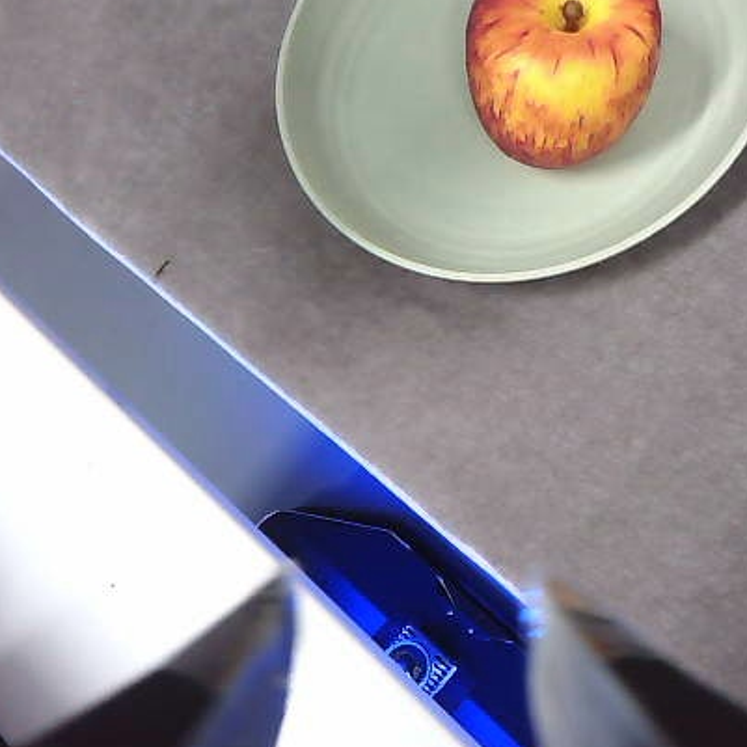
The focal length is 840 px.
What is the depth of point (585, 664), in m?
0.100
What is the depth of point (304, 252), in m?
0.368
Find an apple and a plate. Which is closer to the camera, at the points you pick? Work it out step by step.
Apple: at (559, 54), depth ≈ 28.2 cm
Plate: at (390, 151), depth ≈ 36.9 cm
Compare the depths: 28.2 < 36.9
Answer: apple
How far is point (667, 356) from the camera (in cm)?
31.7
